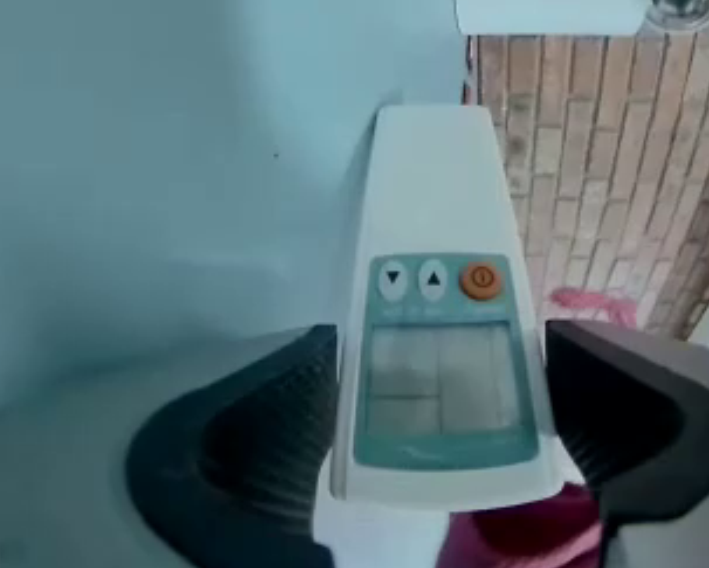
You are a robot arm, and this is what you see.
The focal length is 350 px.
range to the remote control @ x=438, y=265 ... 0.10 m.
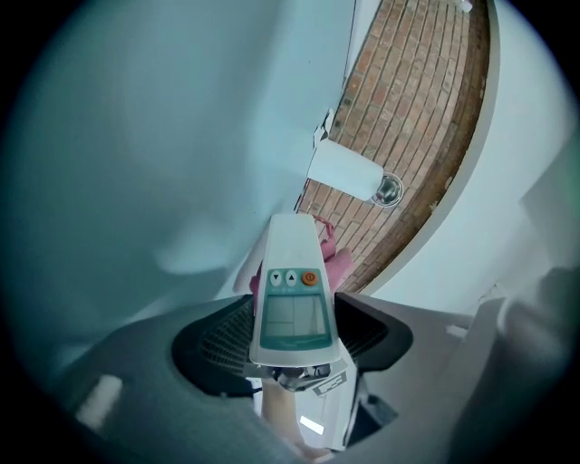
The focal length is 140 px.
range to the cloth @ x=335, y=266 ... 0.15 m.
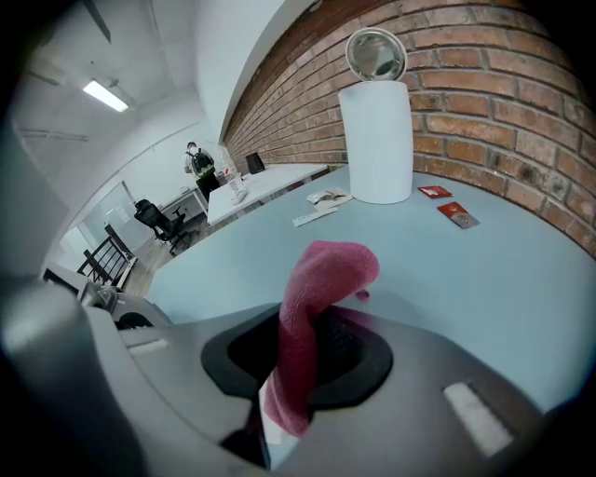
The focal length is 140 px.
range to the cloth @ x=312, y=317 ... 0.09 m.
